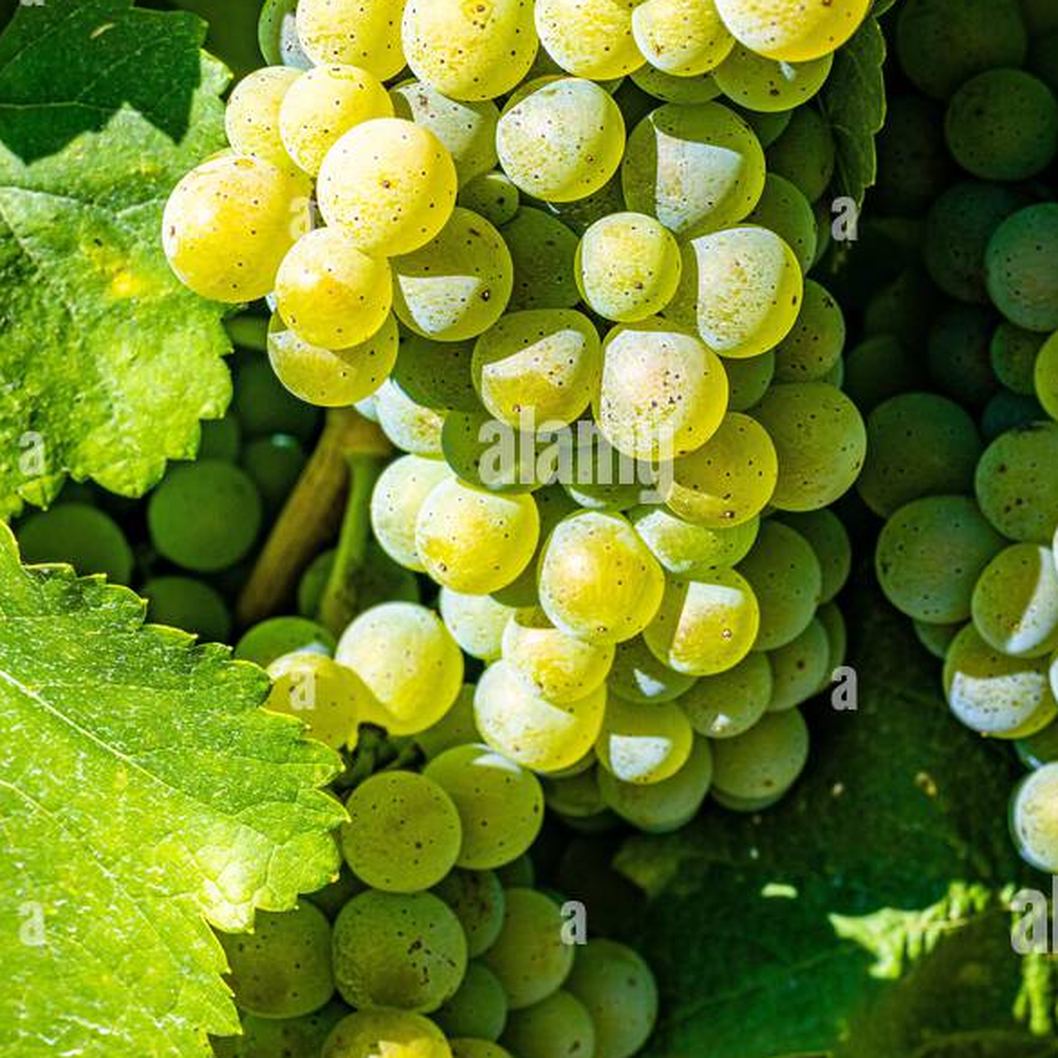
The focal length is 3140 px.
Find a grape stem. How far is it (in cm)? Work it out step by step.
Position in the image: (309, 513)
Opposite edges: (244, 625), (361, 417)
Apparent size = √((361 - 244)² + (625 - 417)²) = 239 px
True size ≈ 2.7 cm
Distance from the camera = focal length × true size / apparent size = 3140 × 2.7 / 239 = 35.5 cm
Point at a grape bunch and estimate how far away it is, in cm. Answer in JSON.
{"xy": [576, 242], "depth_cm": 31.0}
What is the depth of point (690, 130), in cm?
30.1
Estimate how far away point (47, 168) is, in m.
0.329
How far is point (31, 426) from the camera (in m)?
0.330
